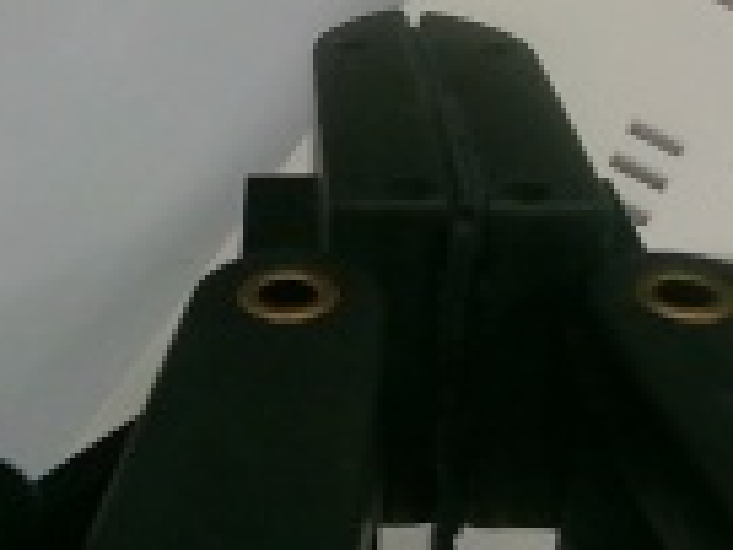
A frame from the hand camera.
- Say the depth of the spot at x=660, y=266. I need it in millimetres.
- roughly 82 millimetres
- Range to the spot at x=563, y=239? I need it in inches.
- roughly 3.3 inches
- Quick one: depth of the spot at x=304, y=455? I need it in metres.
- roughly 0.065 metres
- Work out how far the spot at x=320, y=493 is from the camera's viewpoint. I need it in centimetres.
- roughly 6.2 centimetres
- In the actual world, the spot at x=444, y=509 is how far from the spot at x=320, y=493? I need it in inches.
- roughly 1.2 inches
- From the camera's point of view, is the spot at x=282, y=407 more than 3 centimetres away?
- yes
